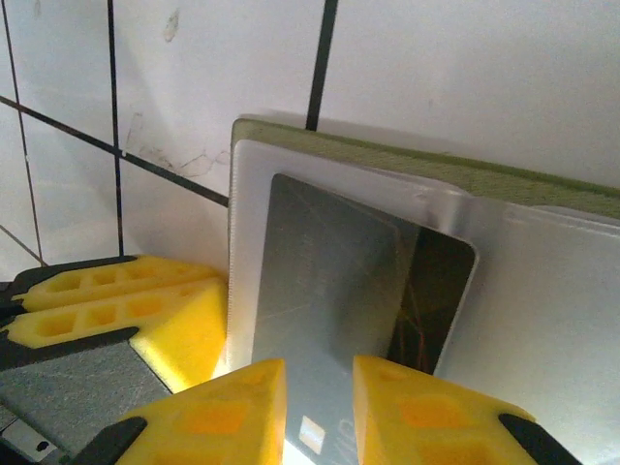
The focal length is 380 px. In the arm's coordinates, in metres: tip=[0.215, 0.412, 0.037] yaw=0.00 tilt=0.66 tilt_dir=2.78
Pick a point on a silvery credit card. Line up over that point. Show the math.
Silvery credit card: at (329, 271)
Where the gripper would land: (345, 355)
Error right in the image ≈ -0.005 m
Error up in the image ≈ 0.023 m
Image right, in the arm's axes = (cos(yaw), sin(yaw)) = (cos(0.00), sin(0.00)) = (1.000, 0.000)
Image up, in the arm's axes = (-sin(yaw), cos(yaw)) = (0.000, 1.000)
Move = error right * image right + error up * image up = -0.005 * (1.000, 0.000) + 0.023 * (0.000, 1.000) = (-0.005, 0.023) m
Goal = tip + move = (0.215, 0.412) + (-0.005, 0.023) = (0.210, 0.435) m
Distance to move = sqrt((-0.005)^2 + 0.023^2) = 0.024 m
Lined up before moving (within 0.02 m)? 0.024 >= 0.02, so no
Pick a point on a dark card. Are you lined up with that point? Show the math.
Dark card: at (441, 291)
Where the gripper would land: (345, 355)
Error right in the image ≈ 0.024 m
Error up in the image ≈ 0.024 m
Image right, in the arm's axes = (cos(yaw), sin(yaw)) = (cos(0.00), sin(0.00)) = (1.000, 0.000)
Image up, in the arm's axes = (-sin(yaw), cos(yaw)) = (0.000, 1.000)
Move = error right * image right + error up * image up = 0.024 * (1.000, 0.000) + 0.024 * (0.000, 1.000) = (0.024, 0.024) m
Goal = tip + move = (0.215, 0.412) + (0.024, 0.024) = (0.239, 0.436) m
Distance to move = sqrt(0.024^2 + 0.024^2) = 0.034 m
Lined up (within 0.02 m)? 0.034 >= 0.02, so no
